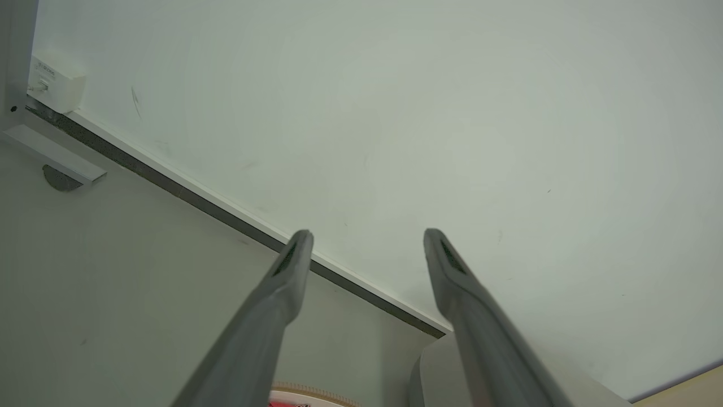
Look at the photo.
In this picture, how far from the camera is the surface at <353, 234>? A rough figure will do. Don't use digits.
Seventy-six centimetres
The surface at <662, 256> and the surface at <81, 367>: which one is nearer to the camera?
The surface at <81, 367>
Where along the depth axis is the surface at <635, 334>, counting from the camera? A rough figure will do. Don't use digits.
Ninety-eight centimetres
